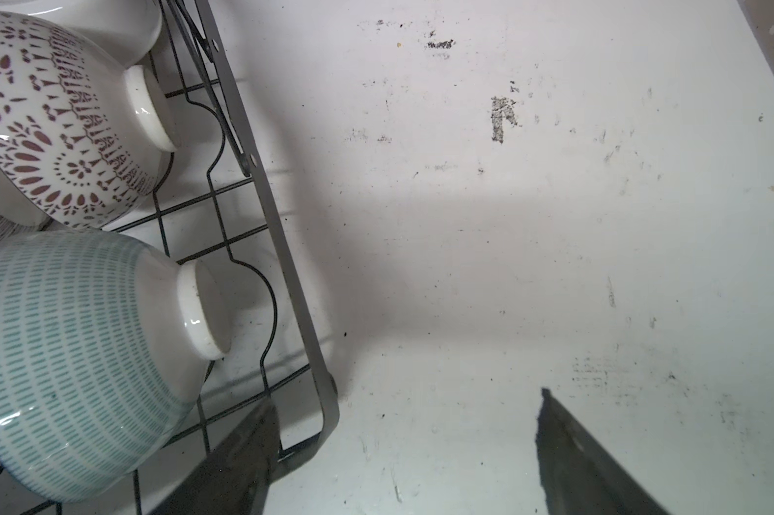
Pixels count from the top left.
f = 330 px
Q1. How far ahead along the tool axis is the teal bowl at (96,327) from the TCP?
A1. 3.4 cm

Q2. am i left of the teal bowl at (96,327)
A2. no

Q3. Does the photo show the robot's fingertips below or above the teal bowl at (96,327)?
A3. below

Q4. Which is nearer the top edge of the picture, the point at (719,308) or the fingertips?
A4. the point at (719,308)

